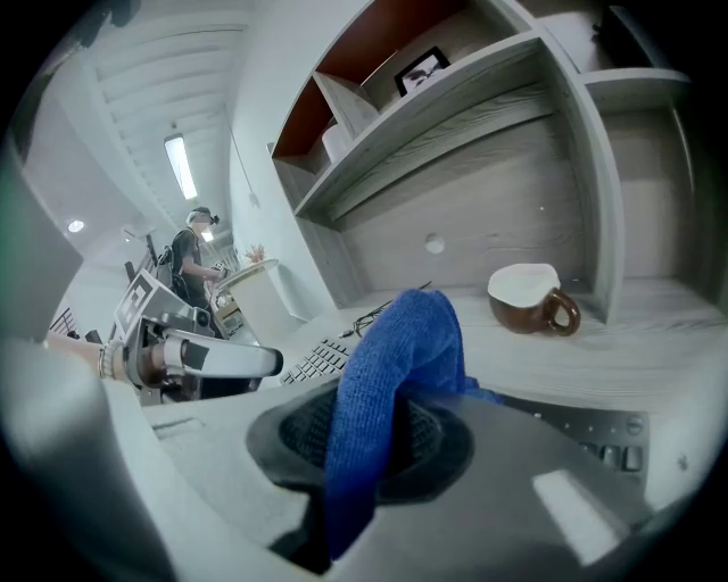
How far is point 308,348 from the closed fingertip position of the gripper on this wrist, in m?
0.319

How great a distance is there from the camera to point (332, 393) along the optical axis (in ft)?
0.256

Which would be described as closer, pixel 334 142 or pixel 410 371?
pixel 410 371

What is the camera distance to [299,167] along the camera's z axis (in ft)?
1.600

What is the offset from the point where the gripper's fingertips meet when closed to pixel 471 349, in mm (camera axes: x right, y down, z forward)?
(148, 26, 94)

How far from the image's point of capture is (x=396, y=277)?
51.4cm

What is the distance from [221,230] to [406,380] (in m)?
4.987

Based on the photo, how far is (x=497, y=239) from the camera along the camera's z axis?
0.913 feet

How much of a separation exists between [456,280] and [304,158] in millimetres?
627

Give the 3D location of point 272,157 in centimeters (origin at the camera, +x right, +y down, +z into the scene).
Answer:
(-29.7, -42.3, 42.5)

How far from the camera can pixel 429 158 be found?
10.79 inches

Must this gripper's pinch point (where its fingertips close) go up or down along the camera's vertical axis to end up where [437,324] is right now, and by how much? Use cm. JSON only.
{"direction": "up", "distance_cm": 3.2}

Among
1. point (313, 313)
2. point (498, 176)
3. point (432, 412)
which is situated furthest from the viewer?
point (313, 313)

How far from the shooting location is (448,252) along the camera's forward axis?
0.367 m

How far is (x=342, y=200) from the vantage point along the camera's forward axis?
1.575 ft

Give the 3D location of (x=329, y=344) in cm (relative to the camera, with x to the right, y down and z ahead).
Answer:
(-6.9, 10.4, 31.2)

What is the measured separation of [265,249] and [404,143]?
1.733m

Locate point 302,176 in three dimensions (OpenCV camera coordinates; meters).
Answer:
(-0.214, -0.380, 0.494)

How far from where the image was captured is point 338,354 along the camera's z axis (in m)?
0.274

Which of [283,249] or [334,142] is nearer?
[334,142]

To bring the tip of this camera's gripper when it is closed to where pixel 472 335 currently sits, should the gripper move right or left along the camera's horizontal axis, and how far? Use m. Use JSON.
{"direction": "right", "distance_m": 0.163}

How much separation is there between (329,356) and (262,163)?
128.1 centimetres

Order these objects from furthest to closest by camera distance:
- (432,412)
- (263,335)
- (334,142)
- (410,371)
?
(263,335)
(334,142)
(410,371)
(432,412)

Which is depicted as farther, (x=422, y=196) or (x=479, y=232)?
(x=422, y=196)

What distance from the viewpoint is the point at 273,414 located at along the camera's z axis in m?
0.051

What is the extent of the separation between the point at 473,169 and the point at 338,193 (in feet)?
1.160

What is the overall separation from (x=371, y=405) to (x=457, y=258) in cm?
37.6
